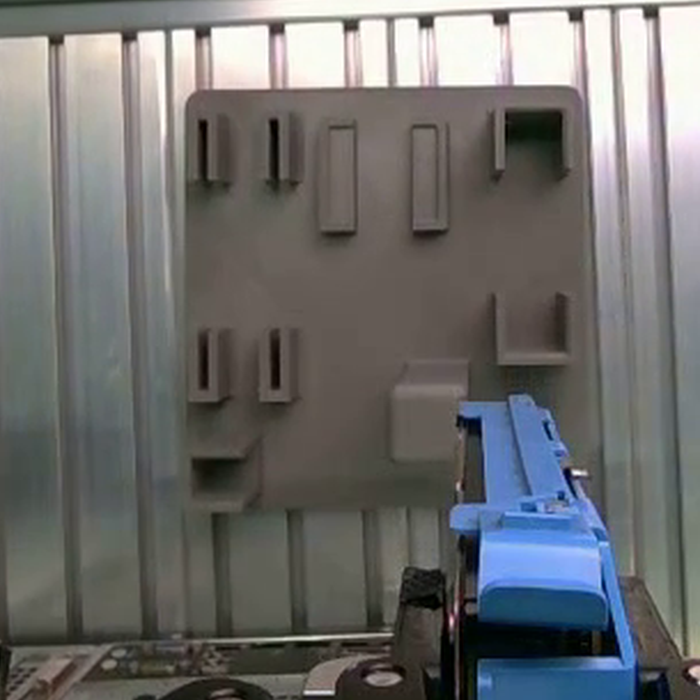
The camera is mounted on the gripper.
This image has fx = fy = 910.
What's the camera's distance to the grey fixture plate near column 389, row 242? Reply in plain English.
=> Measured from the camera, the grey fixture plate near column 389, row 242 is 467 millimeters away.
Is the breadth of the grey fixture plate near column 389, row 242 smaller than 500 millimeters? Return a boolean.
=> true
